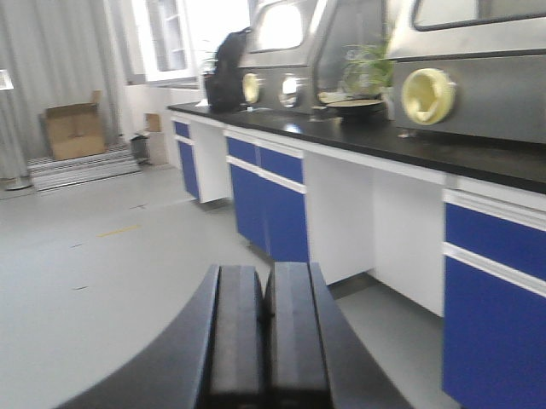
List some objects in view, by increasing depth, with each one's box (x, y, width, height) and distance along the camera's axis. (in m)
1. blue cabinet: [443, 191, 103, 218]; 0.997 m
2. green potted plant: [342, 38, 51, 79]; 1.788 m
3. blue cabinet: [227, 137, 82, 125]; 1.958 m
4. black backpack: [204, 28, 46, 85]; 2.337 m
5. blue cabinet: [177, 138, 23, 61]; 3.080 m

